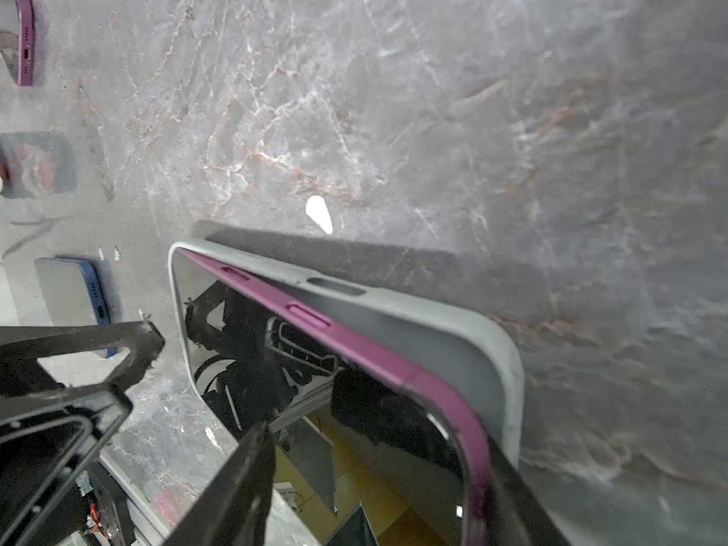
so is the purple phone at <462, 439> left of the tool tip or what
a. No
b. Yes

a.

